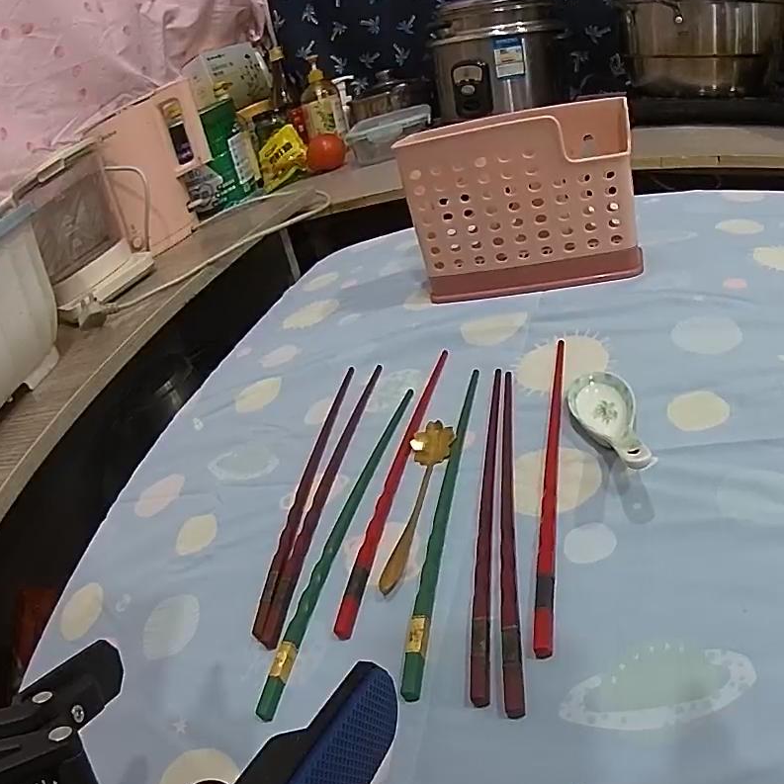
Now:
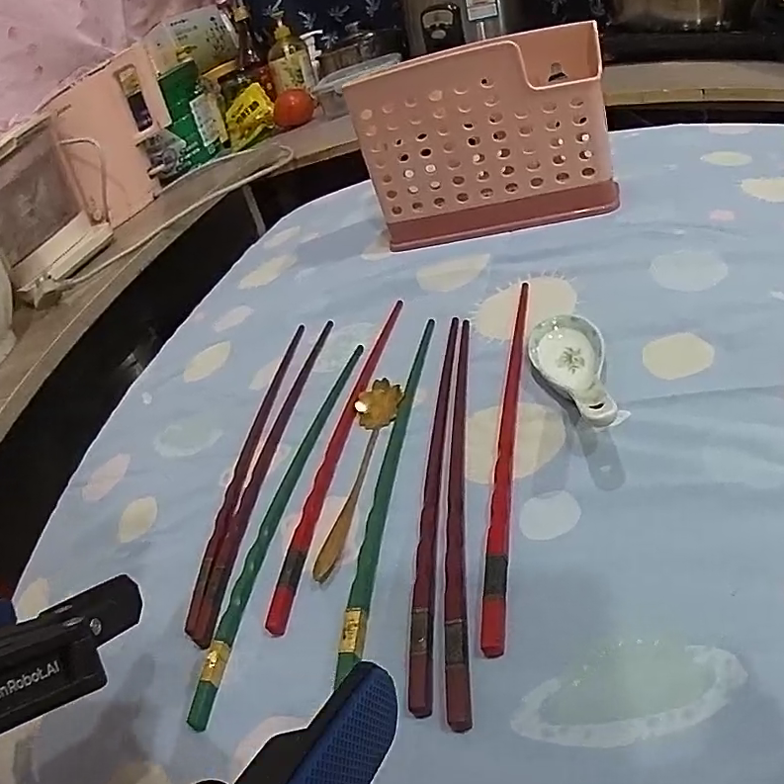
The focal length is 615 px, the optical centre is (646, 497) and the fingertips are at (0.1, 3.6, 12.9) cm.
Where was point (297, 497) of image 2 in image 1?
[358, 521]
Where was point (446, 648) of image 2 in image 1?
[502, 649]
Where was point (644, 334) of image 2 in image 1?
[668, 392]
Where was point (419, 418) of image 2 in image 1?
[470, 457]
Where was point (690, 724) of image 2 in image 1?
[709, 712]
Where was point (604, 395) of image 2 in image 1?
[638, 443]
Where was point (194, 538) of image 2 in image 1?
[257, 553]
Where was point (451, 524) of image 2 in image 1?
[503, 548]
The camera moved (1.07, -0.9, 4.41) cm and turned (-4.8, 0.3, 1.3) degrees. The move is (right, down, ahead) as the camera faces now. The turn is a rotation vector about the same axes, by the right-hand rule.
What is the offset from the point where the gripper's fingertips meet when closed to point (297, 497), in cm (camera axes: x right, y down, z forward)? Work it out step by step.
In image 1: (358, 521)
Lens distortion: too large to triangulate
Depth ≈ 26.1 cm
Right of the camera ≈ -16.8 cm
Down from the camera ≈ 0.0 cm
From the fingertips = (right, down, depth) − fingertips = (-16.8, 0.0, 26.1) − (0.1, 3.6, 12.9) = (-16.9, -3.6, 13.2) cm
Is that point where the fingertips would close? no
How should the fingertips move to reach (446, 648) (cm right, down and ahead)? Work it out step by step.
In image 1: (502, 649)
Lens distortion: too large to triangulate
Depth ≈ 19.9 cm
Right of the camera ≈ -6.9 cm
Down from the camera ≈ 5.2 cm
From the fingertips = (right, down, depth) − fingertips = (-6.9, 5.2, 19.9) − (0.1, 3.6, 12.9) = (-7.0, 1.6, 7.0) cm
Is that point where the fingertips would close? no
